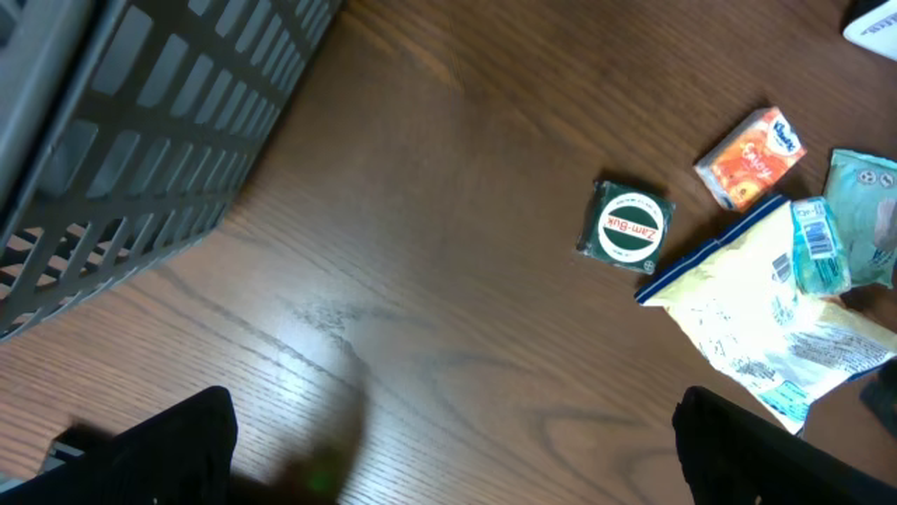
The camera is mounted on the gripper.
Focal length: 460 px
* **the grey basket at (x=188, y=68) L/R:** left
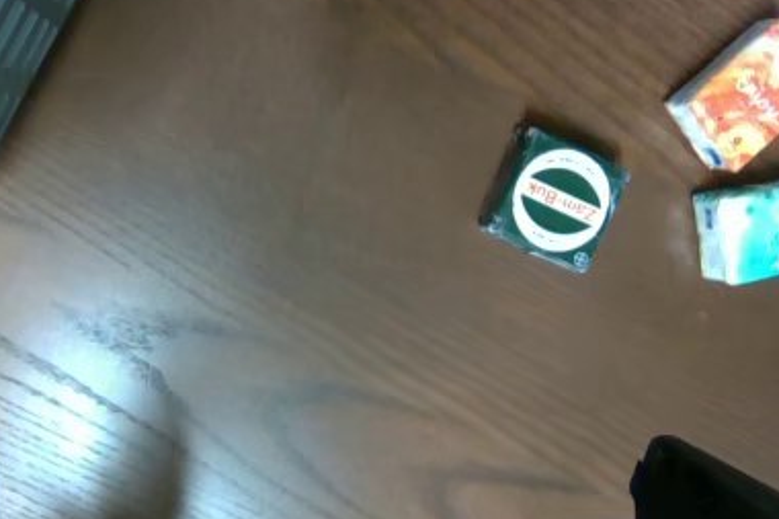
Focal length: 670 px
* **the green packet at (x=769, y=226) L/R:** right
